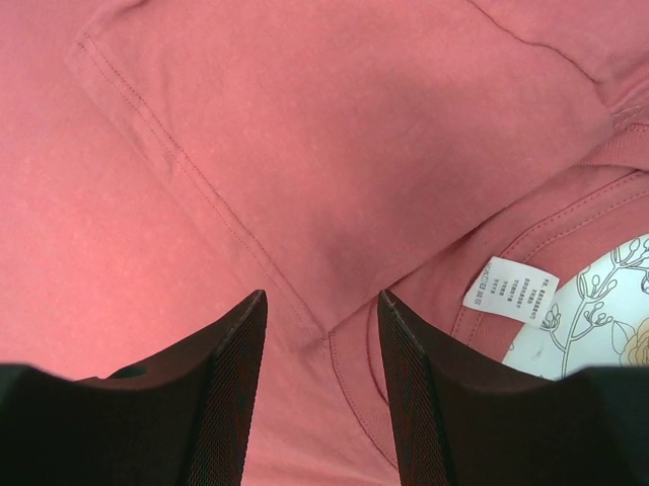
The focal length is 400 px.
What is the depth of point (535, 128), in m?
0.169
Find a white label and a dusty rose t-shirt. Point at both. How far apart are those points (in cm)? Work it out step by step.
White label: at (517, 291), depth ≈ 18.2 cm
Dusty rose t-shirt: at (346, 151), depth ≈ 18.9 cm
Difference in the image plane ≈ 10.2 cm
Depth difference = 18.9 - 18.2 = 0.7 cm
Straight-line distance = √(difference in the image plane² + depth difference²) = √(10.2² + 0.7²) = 10.2 cm
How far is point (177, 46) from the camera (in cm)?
19.6
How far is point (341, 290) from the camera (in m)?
0.204
